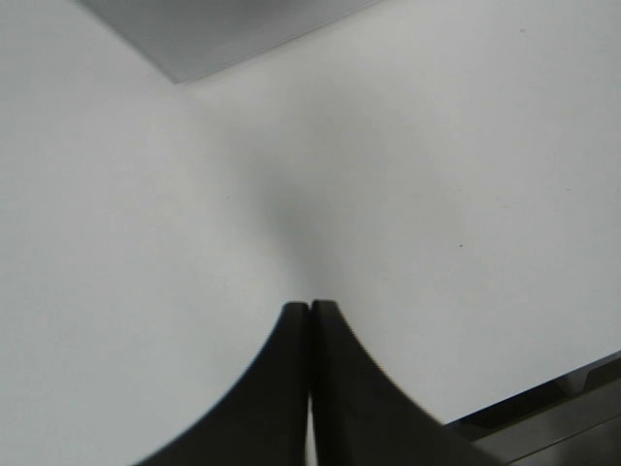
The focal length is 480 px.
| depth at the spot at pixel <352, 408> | 7.3 centimetres |
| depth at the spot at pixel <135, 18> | 20.5 centimetres |
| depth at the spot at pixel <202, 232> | 35.6 centimetres |
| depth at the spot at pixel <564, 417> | 37.9 centimetres |
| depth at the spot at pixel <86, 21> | 34.4 centimetres |
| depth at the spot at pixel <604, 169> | 36.5 centimetres |
